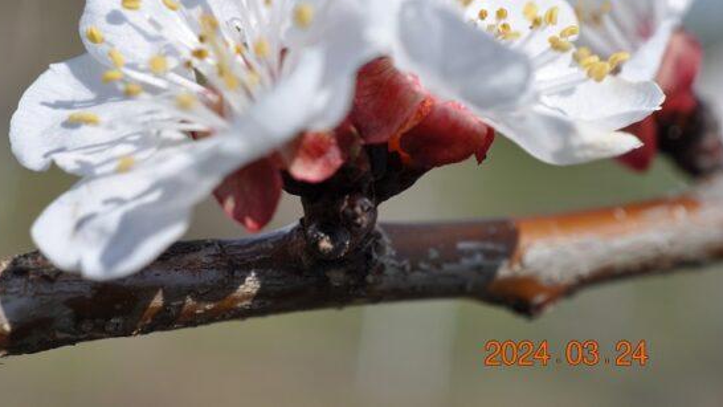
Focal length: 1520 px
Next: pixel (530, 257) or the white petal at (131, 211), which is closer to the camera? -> the white petal at (131, 211)
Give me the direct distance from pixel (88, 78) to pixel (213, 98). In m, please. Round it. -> 0.01 meters
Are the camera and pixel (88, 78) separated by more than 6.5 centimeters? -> yep
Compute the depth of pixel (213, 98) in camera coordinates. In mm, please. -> 107 millimeters
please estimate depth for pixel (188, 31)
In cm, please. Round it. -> 11 centimeters
